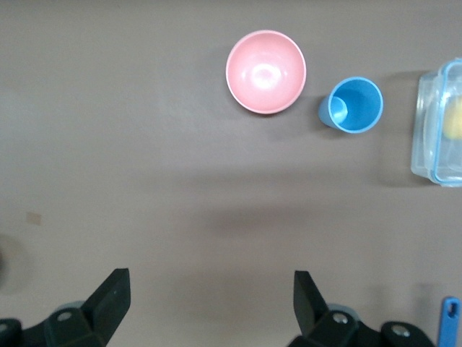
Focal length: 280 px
[request] 30 centimeters wide hole, the bowl at pixel x=265, y=64 pass or not
[reply] Yes
